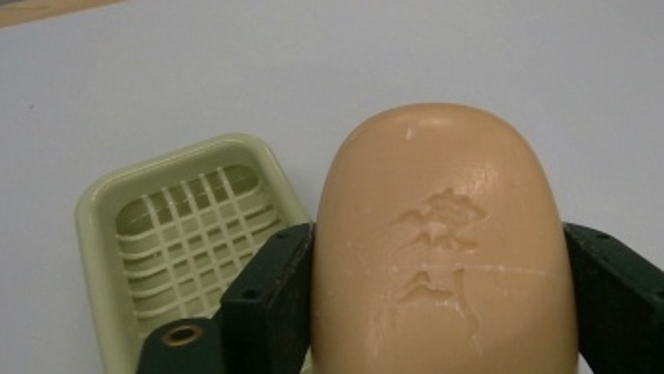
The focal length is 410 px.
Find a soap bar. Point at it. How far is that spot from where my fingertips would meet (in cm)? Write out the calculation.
Where the fingertips would meet: at (430, 252), depth ≈ 11.2 cm
Soap bar: at (445, 346), depth ≈ 7.1 cm
Ahead = object depth - fingertip depth = 7.1 - 11.2 = -4.1 cm
Right of the fingertips ≈ -0.1 cm
Down from the fingertips ≈ 1.4 cm
Total distance = √(ahead² + right² + down²) = √((-4.1)² + (-0.1)² + 1.4²) = 4.3 cm
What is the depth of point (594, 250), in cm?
8.2
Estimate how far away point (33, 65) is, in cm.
25.9
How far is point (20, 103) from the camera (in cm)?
24.1
